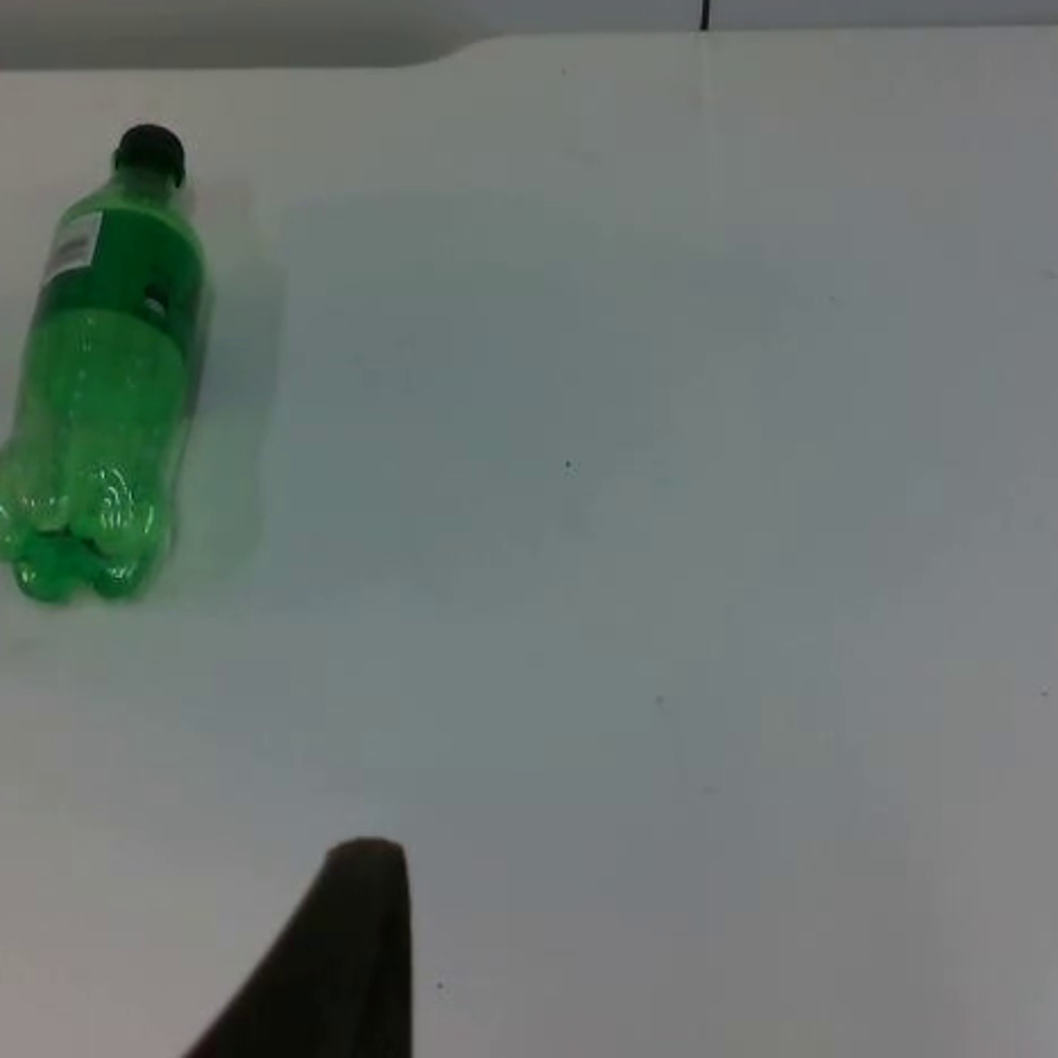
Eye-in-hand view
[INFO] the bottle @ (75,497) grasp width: 6.1 centimetres
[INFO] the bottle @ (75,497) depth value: 46.7 centimetres
